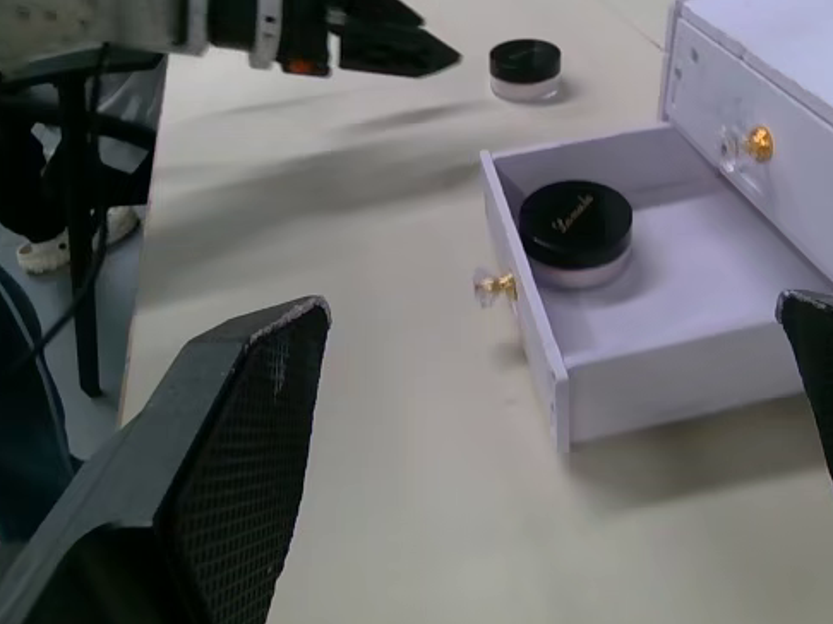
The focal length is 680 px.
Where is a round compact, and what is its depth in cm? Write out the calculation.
Position in the image: (573, 222)
Opposite edges: (575, 180), (575, 288)
Size in the image = 288 - 180 = 108 px
True size ≈ 5.5 cm
Depth = focal length * true size / size in the image = 680 * 5.5 / 108 = 34.6 cm
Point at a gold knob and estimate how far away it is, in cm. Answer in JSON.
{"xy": [760, 141], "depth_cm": 27.0}
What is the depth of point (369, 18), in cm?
40.0
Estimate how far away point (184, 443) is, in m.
0.061
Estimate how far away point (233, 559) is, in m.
0.067
